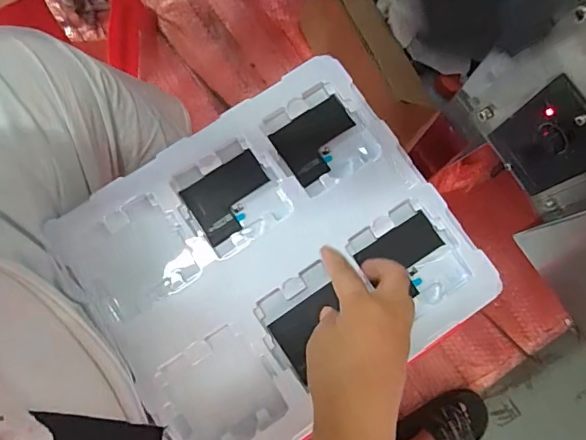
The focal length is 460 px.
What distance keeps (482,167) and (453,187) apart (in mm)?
65

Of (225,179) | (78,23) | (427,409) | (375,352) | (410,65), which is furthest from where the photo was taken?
(78,23)

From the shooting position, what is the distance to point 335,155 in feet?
1.446

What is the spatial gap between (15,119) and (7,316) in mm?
205

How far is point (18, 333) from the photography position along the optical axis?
28.9 centimetres

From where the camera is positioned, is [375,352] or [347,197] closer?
[375,352]

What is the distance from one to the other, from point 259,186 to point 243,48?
70.1cm

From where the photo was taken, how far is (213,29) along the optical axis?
101.1 centimetres

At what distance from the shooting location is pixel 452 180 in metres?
0.895

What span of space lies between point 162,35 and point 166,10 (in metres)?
0.053

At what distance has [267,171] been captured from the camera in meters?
0.436

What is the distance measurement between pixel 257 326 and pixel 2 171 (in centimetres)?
25.8

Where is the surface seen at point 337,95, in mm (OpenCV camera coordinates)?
(43, -120, 447)

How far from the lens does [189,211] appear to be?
428 millimetres

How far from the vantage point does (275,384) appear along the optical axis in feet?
1.305

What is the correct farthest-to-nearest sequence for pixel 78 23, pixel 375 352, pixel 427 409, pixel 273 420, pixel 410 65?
pixel 78 23 → pixel 427 409 → pixel 410 65 → pixel 273 420 → pixel 375 352

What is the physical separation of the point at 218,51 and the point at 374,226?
0.750 metres

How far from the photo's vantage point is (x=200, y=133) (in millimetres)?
436

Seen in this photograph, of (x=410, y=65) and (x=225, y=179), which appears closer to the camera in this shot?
(x=225, y=179)

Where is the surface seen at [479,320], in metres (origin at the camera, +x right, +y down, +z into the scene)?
(0.370, 0.200, 0.918)

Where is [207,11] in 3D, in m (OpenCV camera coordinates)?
(-0.193, -0.472, 1.047)

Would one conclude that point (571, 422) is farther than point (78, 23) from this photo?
No

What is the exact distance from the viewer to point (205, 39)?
3.343 feet
